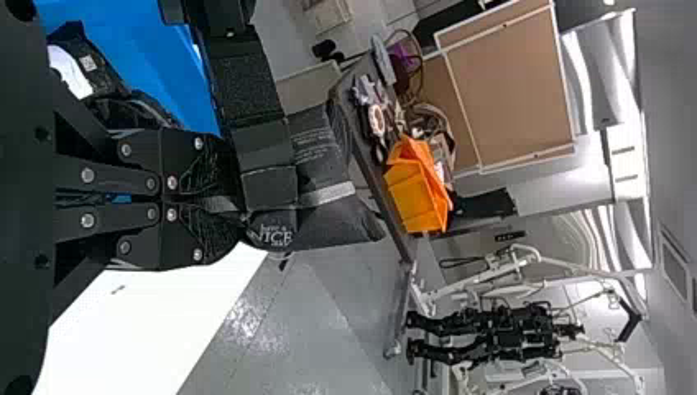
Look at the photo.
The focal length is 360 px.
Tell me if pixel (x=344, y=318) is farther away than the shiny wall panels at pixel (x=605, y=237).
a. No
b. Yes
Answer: a
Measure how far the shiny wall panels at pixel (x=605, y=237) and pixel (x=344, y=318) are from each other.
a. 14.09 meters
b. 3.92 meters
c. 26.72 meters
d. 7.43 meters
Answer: b
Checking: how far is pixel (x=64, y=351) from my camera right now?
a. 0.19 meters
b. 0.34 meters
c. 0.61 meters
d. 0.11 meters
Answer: b
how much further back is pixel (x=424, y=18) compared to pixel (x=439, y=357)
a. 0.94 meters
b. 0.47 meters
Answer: a
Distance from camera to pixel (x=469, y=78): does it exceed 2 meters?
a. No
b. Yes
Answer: b
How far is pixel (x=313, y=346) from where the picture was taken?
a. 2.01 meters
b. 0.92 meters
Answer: a
